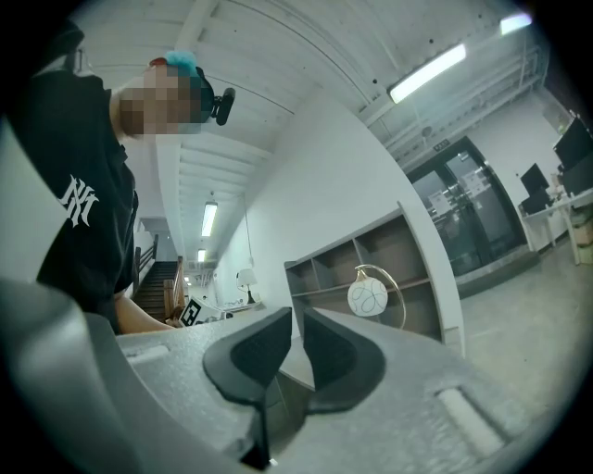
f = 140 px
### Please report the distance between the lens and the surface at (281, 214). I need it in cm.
Approximately 142 cm.

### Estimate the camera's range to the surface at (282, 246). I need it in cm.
Estimated at 139 cm.

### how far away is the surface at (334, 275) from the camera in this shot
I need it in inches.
35 in from the camera.

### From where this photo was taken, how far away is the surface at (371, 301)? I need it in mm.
The camera is 379 mm from the surface at (371, 301).

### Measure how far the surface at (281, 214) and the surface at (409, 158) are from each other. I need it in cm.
Just about 260 cm.

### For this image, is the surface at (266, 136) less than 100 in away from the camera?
yes

